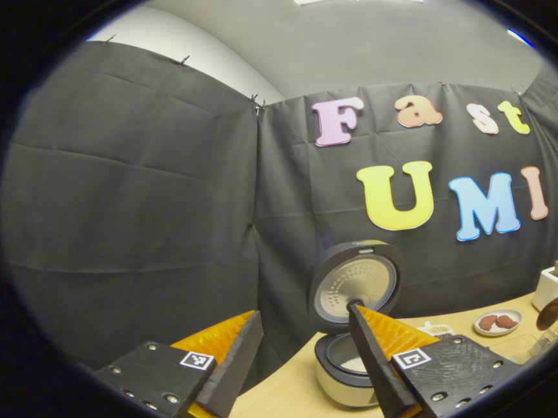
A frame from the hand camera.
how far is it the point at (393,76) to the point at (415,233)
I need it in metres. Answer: Around 2.709 m.
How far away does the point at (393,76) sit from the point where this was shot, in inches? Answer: It's roughly 76.1 in from the lens.
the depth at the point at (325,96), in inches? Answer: Looks like 41.7 in.
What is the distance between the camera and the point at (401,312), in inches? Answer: Looks like 26.0 in.
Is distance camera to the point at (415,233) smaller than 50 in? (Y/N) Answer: Y
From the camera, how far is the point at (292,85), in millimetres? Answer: About 2684 mm.
